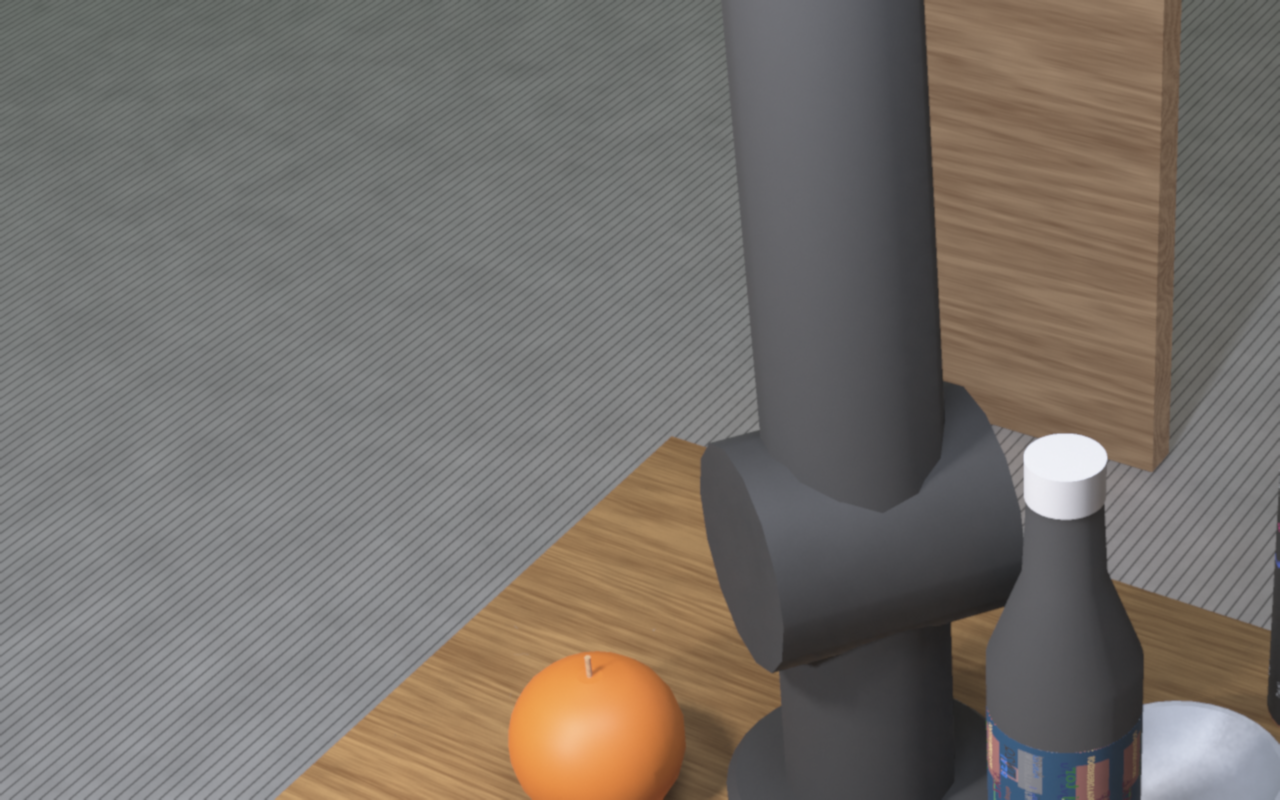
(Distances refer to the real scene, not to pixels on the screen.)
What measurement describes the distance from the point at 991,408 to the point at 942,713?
1.46 metres

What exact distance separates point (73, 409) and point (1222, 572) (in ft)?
3.63

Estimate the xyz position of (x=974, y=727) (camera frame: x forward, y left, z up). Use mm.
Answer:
(1211, -143, -140)

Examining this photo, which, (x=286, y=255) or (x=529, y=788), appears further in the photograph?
(x=286, y=255)

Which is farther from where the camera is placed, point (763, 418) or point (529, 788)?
point (529, 788)

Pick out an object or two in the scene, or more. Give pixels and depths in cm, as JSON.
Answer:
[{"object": "bottle", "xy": [1064, 645], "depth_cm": 105.5}]

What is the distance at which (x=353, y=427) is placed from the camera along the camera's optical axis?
2688 mm

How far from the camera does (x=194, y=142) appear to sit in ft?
10.45

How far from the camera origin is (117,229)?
3037mm

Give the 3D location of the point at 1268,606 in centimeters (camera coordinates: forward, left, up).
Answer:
(235.9, -52.2, -17.1)

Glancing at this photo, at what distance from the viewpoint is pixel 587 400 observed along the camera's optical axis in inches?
106.06

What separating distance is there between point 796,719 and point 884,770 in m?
0.04

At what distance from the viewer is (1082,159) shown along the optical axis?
2388 millimetres

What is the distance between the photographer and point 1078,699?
1060 millimetres

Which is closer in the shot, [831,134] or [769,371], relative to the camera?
[831,134]

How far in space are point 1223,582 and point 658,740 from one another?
128.7 centimetres

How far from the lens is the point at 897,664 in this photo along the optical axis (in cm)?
111.9

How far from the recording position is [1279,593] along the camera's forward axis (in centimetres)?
120.6
